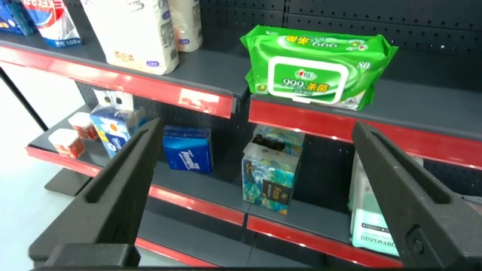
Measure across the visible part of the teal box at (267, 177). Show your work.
Physical size ~ 13.0 cm
Endpoints: (242, 170), (293, 185)
Apparent size = sqrt((293 - 242)**2 + (185 - 170)**2) = 53 px
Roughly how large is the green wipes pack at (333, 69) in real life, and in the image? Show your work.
Physical size ~ 18.6 cm
Endpoints: (252, 63), (381, 73)
Apparent size = sqrt((381 - 252)**2 + (73 - 63)**2) = 129 px
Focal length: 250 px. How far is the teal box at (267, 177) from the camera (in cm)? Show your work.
Depth = focal length * physical size / apparent size = 250 * 13.0 / 53 = 61.3 cm
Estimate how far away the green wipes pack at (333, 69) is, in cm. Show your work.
Depth = focal length * physical size / apparent size = 250 * 18.6 / 129 = 36.0 cm
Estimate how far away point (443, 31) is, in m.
0.523
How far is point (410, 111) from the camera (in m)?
0.393
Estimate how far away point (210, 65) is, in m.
0.503
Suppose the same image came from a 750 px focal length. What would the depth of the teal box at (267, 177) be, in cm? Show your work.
Depth = focal length * physical size / apparent size = 750 * 13.0 / 53 = 184.0 cm
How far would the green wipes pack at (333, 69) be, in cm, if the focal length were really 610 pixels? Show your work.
Depth = focal length * physical size / apparent size = 610 * 18.6 / 129 = 88.0 cm
